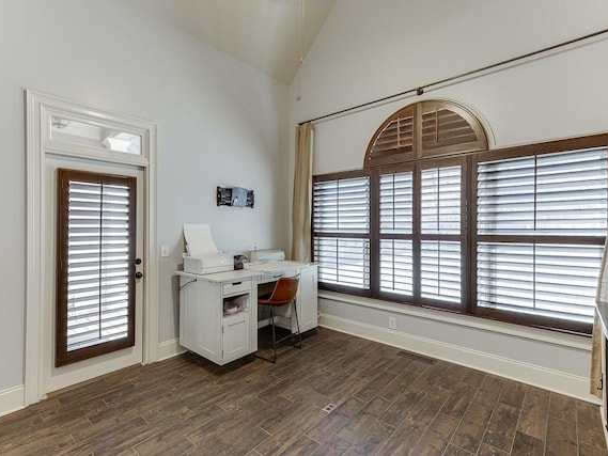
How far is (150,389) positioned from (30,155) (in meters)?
2.17

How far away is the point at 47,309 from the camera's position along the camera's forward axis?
2.54 m

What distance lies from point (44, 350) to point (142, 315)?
0.81 m

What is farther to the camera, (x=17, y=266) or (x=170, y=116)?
(x=170, y=116)

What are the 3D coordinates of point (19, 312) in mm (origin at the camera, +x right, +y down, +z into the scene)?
(-2251, 668, 2388)

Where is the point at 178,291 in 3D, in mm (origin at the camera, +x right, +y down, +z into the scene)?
(-1394, 701, 3416)

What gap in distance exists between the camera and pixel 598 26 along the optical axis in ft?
8.43

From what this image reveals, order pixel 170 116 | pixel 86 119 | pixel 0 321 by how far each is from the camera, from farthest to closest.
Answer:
1. pixel 170 116
2. pixel 86 119
3. pixel 0 321

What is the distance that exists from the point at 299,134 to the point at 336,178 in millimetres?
913

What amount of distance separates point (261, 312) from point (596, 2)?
4546 millimetres

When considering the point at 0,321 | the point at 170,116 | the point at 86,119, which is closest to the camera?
the point at 0,321

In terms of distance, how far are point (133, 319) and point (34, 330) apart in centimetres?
78

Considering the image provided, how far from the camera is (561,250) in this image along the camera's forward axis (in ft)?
8.90

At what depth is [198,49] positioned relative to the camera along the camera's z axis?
3.59m

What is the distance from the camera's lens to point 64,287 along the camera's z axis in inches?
103

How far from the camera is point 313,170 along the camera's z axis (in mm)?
4440

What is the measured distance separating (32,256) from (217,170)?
2001 mm

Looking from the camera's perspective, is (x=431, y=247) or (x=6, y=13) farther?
(x=431, y=247)

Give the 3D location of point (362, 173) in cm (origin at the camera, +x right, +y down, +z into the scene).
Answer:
(73, -69, 394)

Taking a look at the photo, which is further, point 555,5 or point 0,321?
point 555,5

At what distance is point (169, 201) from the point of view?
10.9 ft

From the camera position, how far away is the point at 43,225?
2.50 meters

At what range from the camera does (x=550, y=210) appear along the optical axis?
275 cm
